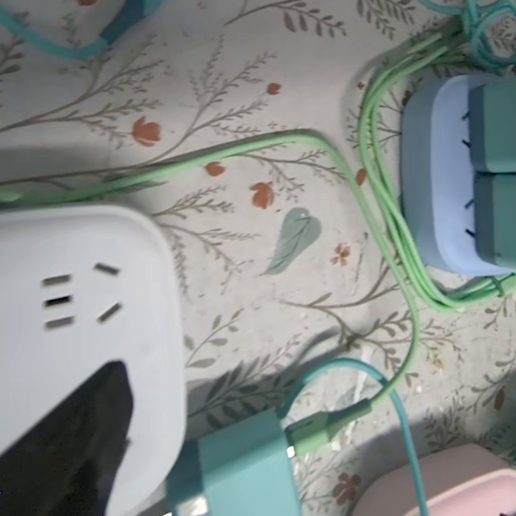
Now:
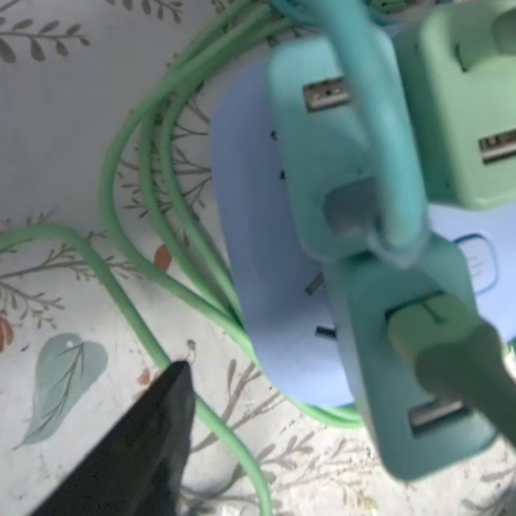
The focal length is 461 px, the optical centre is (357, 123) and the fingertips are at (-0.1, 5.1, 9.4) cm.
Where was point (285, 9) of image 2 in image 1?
[475, 55]
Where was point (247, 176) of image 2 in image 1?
[445, 136]
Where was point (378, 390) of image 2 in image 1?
out of view
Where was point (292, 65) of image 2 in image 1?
out of view
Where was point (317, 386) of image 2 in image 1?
[460, 262]
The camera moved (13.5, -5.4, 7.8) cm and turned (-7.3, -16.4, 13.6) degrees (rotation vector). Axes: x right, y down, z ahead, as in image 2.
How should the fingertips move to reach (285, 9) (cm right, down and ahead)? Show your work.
Same point in image 1: (475, 55)
Lens distortion: small
Without the rotation = (475, 55) rotated by (7.3, 16.4, -13.6) degrees = (606, -66)
Shift in x = 606 - 285 = 321 px
Pixels from centre = 606 - 357 = 249 px
Depth = (focal length × move right - pixels from centre × move ahead) / shift = (461 × 13.5 - 249 × 7.8) / 321 = (6223.5 - 1942.2) / 321 = 4281.3 / 321 = 13.3 cm
Right of the camera ≈ -2.1 cm
Down from the camera ≈ -3.1 cm
Offset = (right, down, depth) - fingertips = (-2.1, -3.1, 13.3) - (-0.1, 5.1, 9.4) = (-2.0, -8.2, 3.9) cm
Would the fingertips close on that exact spot? no
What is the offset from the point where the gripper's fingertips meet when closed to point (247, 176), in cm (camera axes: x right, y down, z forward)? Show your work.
Same point in image 1: (445, 136)
Lens distortion: small
Without the rotation = (445, 136) rotated by (7.3, 16.4, -13.6) degrees = (587, 35)
Shift in x = 587 - 247 = 340 px
Pixels from centre = 587 - 357 = 230 px
Depth = (focal length × move right - pixels from centre × move ahead) / shift = (461 × 13.5 - 230 × 7.8) / 340 = (6223.5 - 1794) / 340 = 4429.5 / 340 = 13.0 cm
Right of the camera = (x - centre x) × depth / focal length = (247 - 357) × 13.0 / 461 = -3.1 cm
Down from the camera = (y - centre y) × depth / focal length = (176 - 123) × 13.0 / 461 = 1.5 cm
Offset = (right, down, depth) - fingertips = (-3.1, 1.5, 13.0) - (-0.1, 5.1, 9.4) = (-3.0, -3.6, 3.6) cm
Would the fingertips close on that exact spot? no
